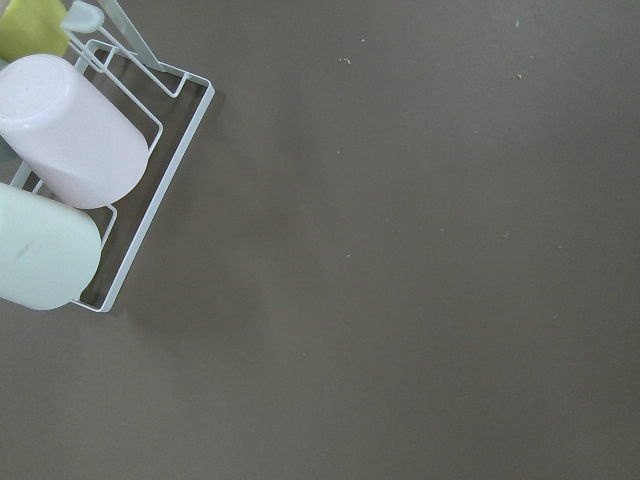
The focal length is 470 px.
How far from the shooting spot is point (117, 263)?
41.4cm

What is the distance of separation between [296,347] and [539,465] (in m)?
0.215

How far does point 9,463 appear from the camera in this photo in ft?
1.267

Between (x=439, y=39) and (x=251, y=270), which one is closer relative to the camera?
(x=251, y=270)

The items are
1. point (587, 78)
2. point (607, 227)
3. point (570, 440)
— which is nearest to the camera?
point (570, 440)

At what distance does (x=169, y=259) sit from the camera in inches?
16.29

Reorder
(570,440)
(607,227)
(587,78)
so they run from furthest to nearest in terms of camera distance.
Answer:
(587,78) → (607,227) → (570,440)

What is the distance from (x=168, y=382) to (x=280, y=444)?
0.353 ft

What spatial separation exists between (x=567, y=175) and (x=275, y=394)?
1.042 ft

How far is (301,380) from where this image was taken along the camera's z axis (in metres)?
0.389

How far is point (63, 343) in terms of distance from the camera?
15.89 inches

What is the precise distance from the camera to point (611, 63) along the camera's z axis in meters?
0.430

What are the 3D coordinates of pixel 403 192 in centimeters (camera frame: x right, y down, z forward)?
(7.4, -4.5, 41.6)

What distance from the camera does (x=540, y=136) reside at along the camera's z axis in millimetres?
420

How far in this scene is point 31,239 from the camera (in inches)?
10.90

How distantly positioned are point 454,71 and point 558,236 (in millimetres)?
178

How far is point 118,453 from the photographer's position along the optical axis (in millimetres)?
384

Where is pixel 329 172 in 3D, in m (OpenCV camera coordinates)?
(0.008, -0.064, 0.423)

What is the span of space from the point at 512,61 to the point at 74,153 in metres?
0.381

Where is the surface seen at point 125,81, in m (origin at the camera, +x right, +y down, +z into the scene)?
(-0.188, -0.156, 0.449)

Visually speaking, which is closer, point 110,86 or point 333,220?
point 333,220

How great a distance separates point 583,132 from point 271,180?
0.285 meters

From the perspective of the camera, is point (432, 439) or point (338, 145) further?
point (338, 145)
